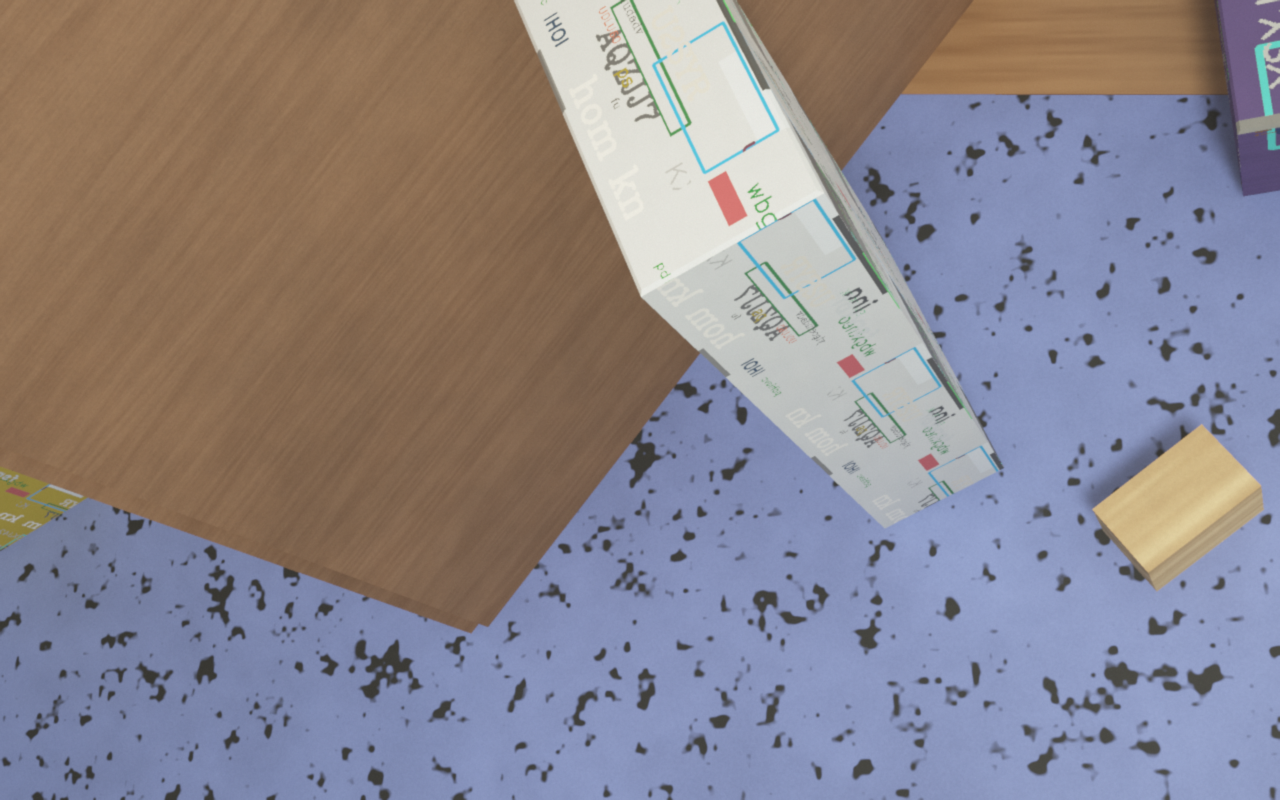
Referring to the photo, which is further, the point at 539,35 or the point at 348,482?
the point at 348,482

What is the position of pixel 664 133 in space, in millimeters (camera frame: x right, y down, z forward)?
(5, -51, 286)

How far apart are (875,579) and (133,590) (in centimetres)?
27.6

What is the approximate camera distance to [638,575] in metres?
0.465

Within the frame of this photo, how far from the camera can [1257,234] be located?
423mm

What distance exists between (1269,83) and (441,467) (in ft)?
0.804

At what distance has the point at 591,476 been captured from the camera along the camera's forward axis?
47.4cm

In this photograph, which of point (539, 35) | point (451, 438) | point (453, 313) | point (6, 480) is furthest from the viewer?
point (6, 480)

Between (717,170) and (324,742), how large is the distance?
0.948ft

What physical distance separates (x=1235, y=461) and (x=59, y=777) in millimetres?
406

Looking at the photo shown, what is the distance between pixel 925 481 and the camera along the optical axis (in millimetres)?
416

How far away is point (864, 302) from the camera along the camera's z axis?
31.1cm

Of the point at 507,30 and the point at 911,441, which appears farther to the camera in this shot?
the point at 911,441

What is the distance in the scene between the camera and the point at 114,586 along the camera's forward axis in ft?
1.795

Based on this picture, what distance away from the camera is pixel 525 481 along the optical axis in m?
0.448

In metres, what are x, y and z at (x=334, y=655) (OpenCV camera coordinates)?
(-0.103, 0.086, 0.500)

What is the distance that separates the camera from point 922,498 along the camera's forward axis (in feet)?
1.402
